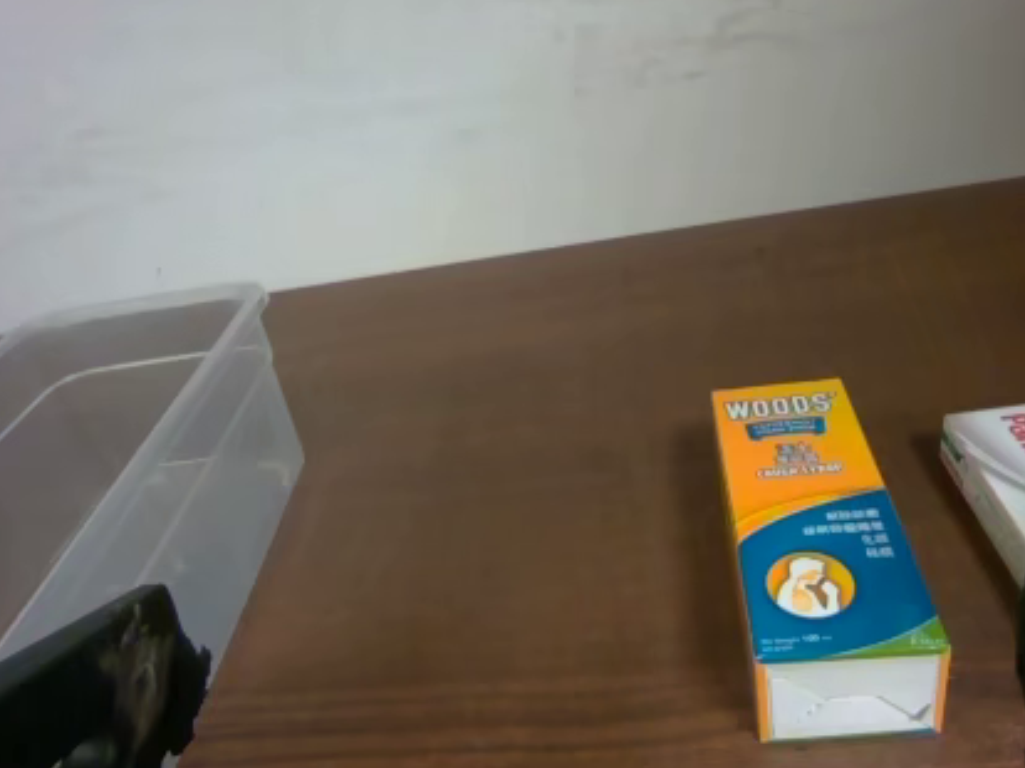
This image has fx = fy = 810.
**Question:** How wide must the gripper open to fit around the yellow cough syrup box?
Options: 115 millimeters | 55 millimeters | 239 millimeters | 26 millimeters
**Answer:** 55 millimeters

**Question:** depth from camera for the container at (87,474)
Options: 426 millimeters | 868 millimeters
**Answer:** 426 millimeters

**Question:** i need the depth for the yellow cough syrup box
Options: 239 millimeters | 119 millimeters | 29 millimeters | 59 millimeters
**Answer:** 239 millimeters

